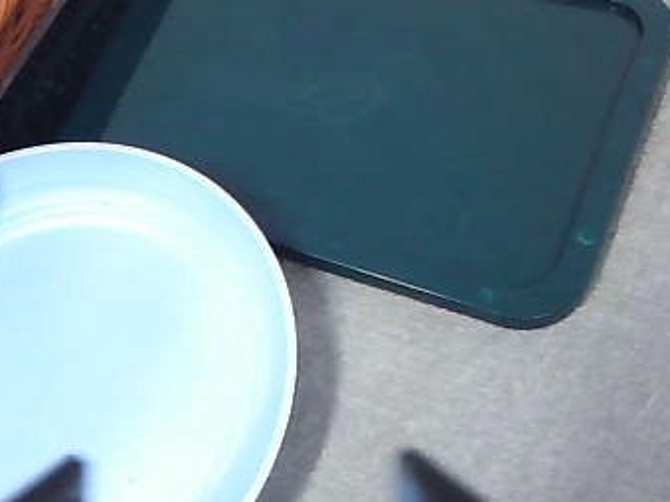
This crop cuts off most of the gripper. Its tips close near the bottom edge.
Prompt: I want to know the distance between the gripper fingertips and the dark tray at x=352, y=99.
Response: 10.8 in

